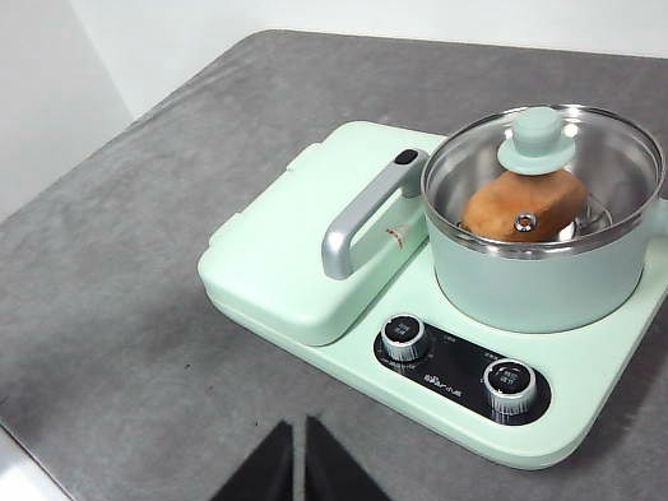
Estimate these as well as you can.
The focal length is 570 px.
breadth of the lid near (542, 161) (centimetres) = 9.9
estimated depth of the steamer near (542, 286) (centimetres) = 38.4
